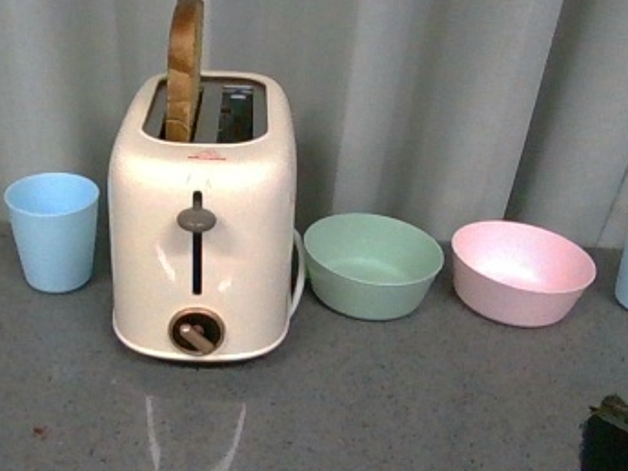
[request] In this image, is the spot at pixel <454, 393> over 20 cm away from the camera? (yes/no)
[reply] yes
[request] Please tell me the depth of the spot at pixel <202, 159> as seen from the camera. Report lengths in cm. Round it. Answer in a sentence.
[reply] Its depth is about 46 cm.
[request] For the spot at pixel <341, 173> and the spot at pixel <546, 391>, which is farther from the camera? Tell me briefly.
[reply] The spot at pixel <341, 173>, I'd say.
[request] How far away does the spot at pixel <250, 422> sit from the point where this was shot? Report lengths in cm. Round it. Answer in a sentence.
[reply] The depth is 50 cm.
[request] Estimate how far from the lens the spot at pixel <212, 80> is. Report lengths in cm. Round it. Answer in a sentence.
[reply] I'd say 64 cm.
[request] How far is the spot at pixel <546, 391> away from the spot at pixel <341, 173>? Report lengths in cm. Round it. Tell me briefly.
[reply] Estimated: 27 cm.
[request] How far is the spot at pixel <73, 2> from me, looking through this camera? Report lengths in cm. Round it. Tell me briefly.
[reply] Roughly 62 cm from the viewpoint.
